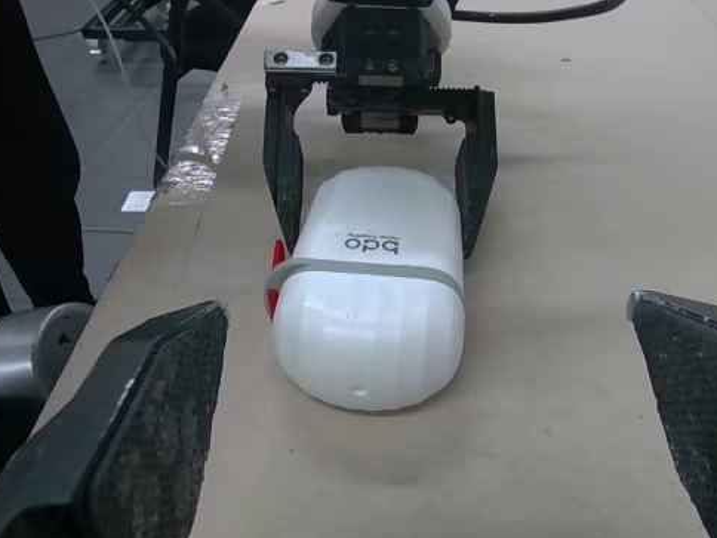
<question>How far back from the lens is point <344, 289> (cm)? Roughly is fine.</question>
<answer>Looking through the camera, point <344, 289> is about 19 cm away.</answer>
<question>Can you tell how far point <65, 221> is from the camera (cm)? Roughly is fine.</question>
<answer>Measured from the camera, point <65, 221> is 95 cm away.</answer>
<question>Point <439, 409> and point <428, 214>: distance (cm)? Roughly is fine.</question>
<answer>As the crow flies, point <439, 409> to point <428, 214> is 7 cm.</answer>
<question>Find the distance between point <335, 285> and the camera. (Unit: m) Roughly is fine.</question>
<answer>Looking through the camera, point <335, 285> is about 0.19 m away.</answer>
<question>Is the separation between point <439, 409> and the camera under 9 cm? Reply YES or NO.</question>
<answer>NO</answer>
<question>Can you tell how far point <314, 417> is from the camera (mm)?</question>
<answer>In this image, the depth of point <314, 417> is roughly 201 mm.</answer>
